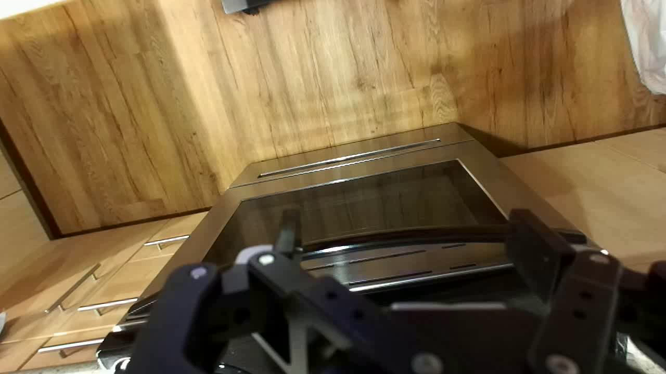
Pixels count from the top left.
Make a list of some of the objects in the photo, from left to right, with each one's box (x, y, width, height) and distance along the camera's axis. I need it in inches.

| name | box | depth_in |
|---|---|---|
| wooden drawer cabinet | [0, 339, 46, 33] | 31.7 |
| wooden drawer cabinet | [0, 221, 166, 122] | 43.0 |
| wooden drawer cabinet | [21, 328, 90, 42] | 30.1 |
| wooden drawer cabinet | [59, 256, 111, 77] | 35.7 |
| stainless steel oven | [116, 124, 459, 208] | 30.8 |
| wooden drawer cabinet | [131, 212, 77, 49] | 48.6 |
| wooden drawer cabinet | [503, 135, 163, 130] | 37.1 |

